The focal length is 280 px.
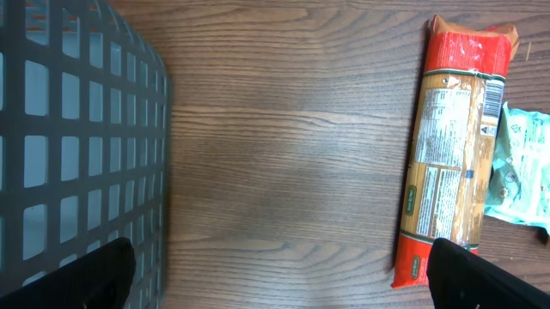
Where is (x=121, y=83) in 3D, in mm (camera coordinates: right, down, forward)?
(-132, -61, 237)

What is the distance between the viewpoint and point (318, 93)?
0.339 meters

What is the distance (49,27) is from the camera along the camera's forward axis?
0.514 ft

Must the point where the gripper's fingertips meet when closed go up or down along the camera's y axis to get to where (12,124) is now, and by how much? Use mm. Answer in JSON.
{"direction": "up", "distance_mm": 49}

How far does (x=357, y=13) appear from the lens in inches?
13.01

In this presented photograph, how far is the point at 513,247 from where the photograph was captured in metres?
0.327

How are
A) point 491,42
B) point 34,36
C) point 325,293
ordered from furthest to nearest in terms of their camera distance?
point 325,293 > point 491,42 > point 34,36

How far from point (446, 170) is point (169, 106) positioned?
1.077 ft

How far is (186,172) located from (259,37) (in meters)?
0.193

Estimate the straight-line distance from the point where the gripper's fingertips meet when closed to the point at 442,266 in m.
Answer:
0.052

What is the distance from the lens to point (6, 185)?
13.6cm

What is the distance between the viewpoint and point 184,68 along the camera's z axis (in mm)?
353

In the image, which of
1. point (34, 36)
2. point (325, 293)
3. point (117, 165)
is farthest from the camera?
point (325, 293)

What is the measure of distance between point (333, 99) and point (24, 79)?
0.280 m

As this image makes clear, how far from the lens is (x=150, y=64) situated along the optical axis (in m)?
0.291

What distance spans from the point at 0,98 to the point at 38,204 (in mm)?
59

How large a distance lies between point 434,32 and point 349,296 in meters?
0.328

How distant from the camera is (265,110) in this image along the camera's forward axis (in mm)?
346

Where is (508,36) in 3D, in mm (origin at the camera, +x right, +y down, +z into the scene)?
(247, -127, 295)

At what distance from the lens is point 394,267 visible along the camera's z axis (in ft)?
1.119

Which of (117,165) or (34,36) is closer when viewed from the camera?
(34,36)

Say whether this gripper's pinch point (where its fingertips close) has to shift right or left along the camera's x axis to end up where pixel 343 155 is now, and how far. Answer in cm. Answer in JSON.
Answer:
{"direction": "right", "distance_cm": 8.2}

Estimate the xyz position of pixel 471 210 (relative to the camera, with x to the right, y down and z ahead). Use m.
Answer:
(0.208, 0.059, 0.295)

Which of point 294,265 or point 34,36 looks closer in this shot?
point 34,36

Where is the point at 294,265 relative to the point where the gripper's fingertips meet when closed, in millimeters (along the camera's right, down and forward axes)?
(23, 106, 257)

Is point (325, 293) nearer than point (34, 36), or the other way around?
point (34, 36)

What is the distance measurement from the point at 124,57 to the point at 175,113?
12.3cm
